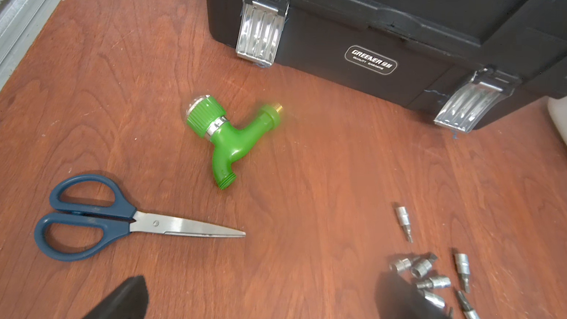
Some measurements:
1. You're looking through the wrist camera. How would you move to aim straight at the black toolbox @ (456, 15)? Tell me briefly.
It needs 0.18 m right and 0.08 m up.
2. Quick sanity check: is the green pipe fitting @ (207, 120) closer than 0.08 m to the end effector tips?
no
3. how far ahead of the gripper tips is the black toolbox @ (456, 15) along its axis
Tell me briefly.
Around 0.19 m forward.
